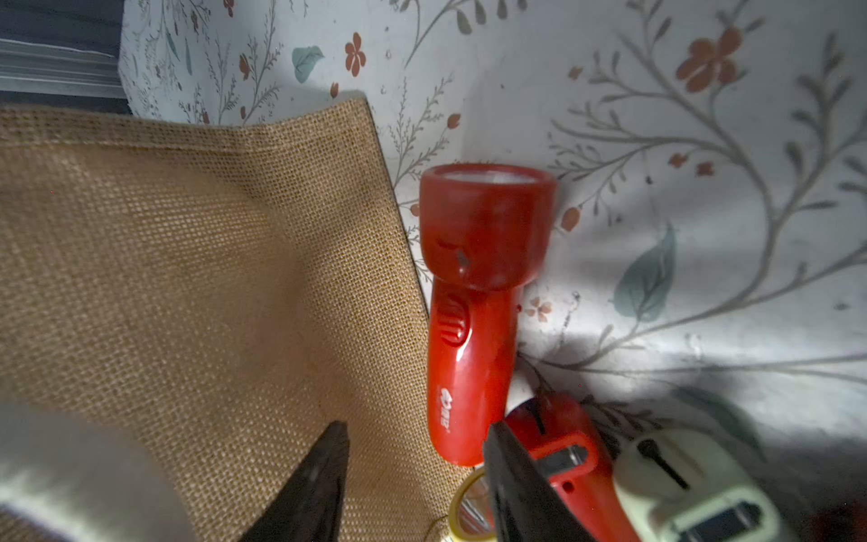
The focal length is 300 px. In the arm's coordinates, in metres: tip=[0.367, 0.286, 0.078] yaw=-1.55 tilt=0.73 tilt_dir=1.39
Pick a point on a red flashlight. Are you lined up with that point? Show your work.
Red flashlight: at (468, 305)
Going straight down, the gripper lands at: (472, 389)
Error right in the image: about -0.004 m
Error up in the image: about 0.031 m
Image right, in the arm's axes = (cos(yaw), sin(yaw)) = (cos(-1.55), sin(-1.55)) = (0.021, -1.000)
Image up, in the arm's axes = (-sin(yaw), cos(yaw)) = (1.000, 0.021)
Move = error right * image right + error up * image up = -0.004 * (0.021, -1.000) + 0.031 * (1.000, 0.021) = (0.031, 0.005) m
Target = tip + move = (0.367, 0.286) + (0.031, 0.005) = (0.398, 0.291) m
Length of the move = sqrt(0.031^2 + 0.005^2) = 0.031 m
Lined up (within 0.02 m)? 0.031 >= 0.02, so no
